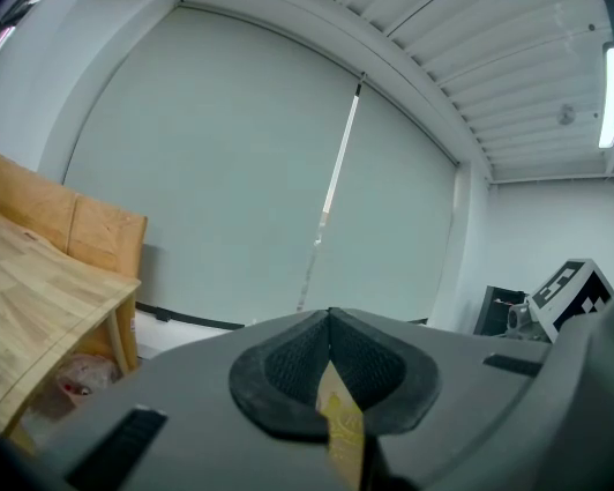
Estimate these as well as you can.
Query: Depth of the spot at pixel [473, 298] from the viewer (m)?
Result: 1.978 m.
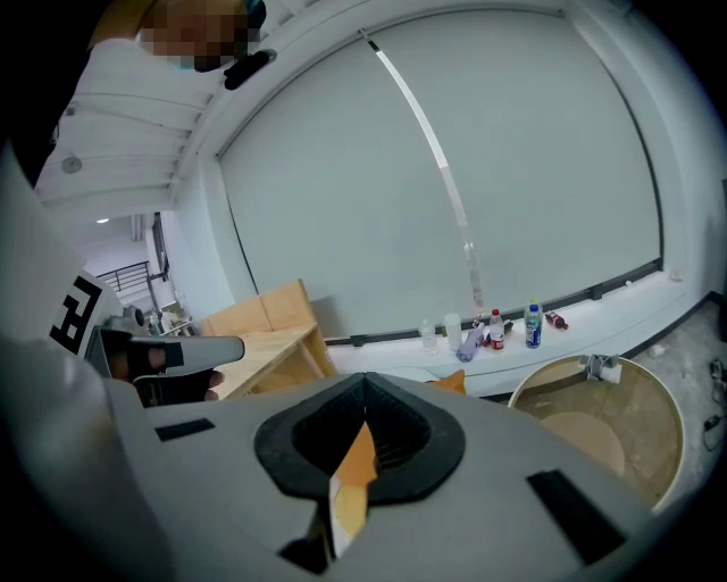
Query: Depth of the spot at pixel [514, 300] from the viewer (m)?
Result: 0.760 m.
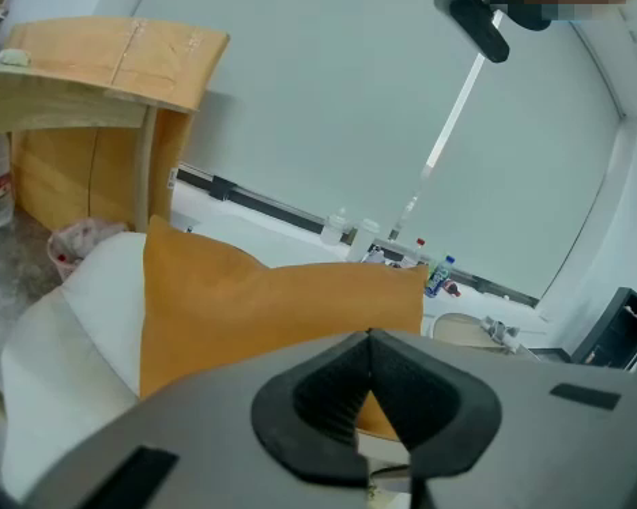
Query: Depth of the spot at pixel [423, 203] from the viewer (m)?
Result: 0.860 m.
